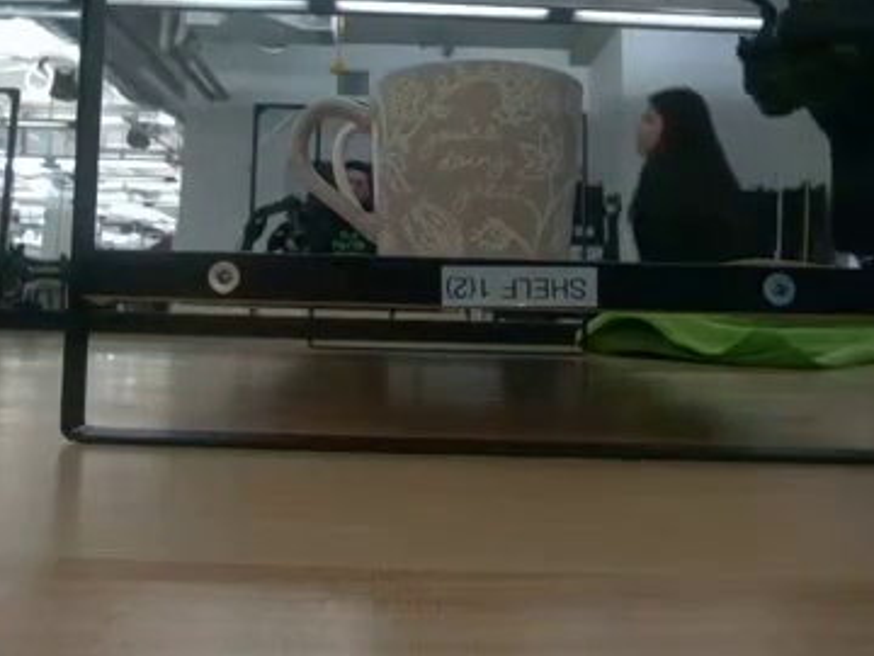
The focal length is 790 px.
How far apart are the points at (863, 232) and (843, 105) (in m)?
0.067
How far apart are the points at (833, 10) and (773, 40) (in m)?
0.029
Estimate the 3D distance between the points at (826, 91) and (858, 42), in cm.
11.8
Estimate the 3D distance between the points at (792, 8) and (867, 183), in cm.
10.1
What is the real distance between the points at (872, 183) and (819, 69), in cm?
8.0
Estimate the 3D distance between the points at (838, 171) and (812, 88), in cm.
7.3
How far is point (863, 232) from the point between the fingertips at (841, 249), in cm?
1.4
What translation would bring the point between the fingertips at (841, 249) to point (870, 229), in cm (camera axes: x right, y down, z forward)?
1.3, -1.0, -0.5
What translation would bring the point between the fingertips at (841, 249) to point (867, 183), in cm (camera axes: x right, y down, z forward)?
0.7, -3.5, -1.2
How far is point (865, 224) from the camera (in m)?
0.413
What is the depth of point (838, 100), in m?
0.417
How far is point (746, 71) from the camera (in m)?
0.476
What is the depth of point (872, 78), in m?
0.405
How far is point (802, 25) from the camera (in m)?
0.384
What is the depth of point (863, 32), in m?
0.362
